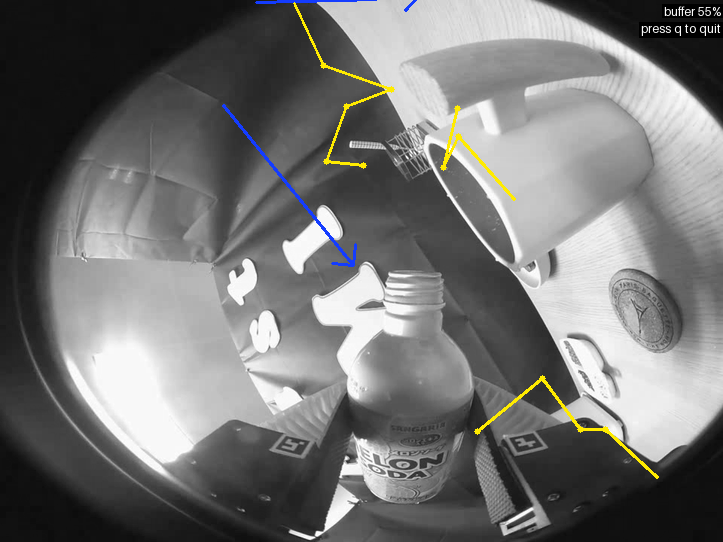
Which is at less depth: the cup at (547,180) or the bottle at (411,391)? cup
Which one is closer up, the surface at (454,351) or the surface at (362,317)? surface at (454,351)
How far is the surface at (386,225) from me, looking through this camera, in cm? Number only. 74
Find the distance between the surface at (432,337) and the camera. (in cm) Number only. 10
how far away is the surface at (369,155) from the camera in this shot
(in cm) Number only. 81
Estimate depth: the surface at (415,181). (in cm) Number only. 70
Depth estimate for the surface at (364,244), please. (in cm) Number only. 78
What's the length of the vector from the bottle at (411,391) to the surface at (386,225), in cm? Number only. 69
